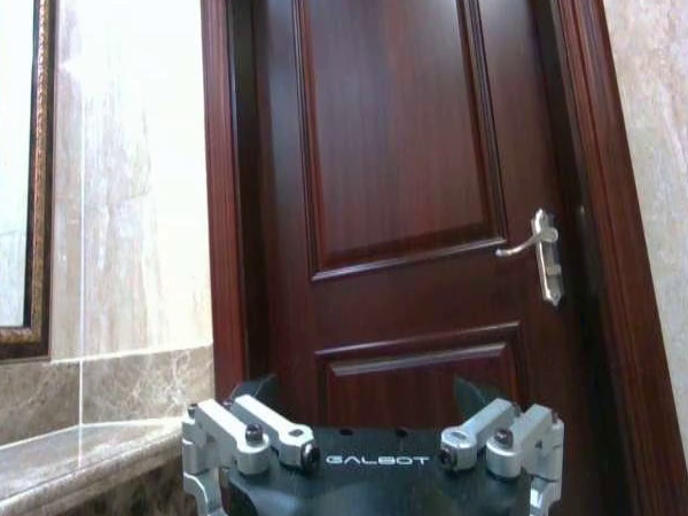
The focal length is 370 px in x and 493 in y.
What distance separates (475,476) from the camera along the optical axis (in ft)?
0.406

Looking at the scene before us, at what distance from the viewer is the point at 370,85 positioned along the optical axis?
0.904m

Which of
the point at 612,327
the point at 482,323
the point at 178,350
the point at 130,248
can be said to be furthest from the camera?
the point at 130,248

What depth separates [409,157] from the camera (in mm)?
859

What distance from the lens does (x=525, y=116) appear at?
31.18 inches

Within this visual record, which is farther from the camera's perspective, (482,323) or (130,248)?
(130,248)

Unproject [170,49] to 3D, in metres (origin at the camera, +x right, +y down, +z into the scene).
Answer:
(-0.449, -0.404, 0.968)

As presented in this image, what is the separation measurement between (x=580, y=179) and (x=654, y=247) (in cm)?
14.2

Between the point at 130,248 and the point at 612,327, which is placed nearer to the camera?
the point at 612,327

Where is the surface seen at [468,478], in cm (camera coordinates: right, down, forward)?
(4.1, 5.5, 12.2)

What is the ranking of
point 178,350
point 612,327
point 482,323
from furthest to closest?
point 178,350 > point 482,323 > point 612,327

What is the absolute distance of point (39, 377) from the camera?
819 millimetres

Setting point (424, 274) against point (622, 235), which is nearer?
point (622, 235)

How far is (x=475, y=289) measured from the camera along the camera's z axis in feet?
2.587

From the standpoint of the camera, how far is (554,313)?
0.738 metres

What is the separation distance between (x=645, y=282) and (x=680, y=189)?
0.137 m

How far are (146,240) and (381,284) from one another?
581 mm

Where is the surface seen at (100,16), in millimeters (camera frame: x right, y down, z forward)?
(-679, -504, 1043)

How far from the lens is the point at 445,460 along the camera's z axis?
125 mm

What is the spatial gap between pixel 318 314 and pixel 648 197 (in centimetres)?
65.6

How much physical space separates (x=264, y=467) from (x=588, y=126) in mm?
739

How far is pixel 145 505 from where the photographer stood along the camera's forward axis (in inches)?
24.77

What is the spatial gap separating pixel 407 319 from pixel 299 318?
25.5cm
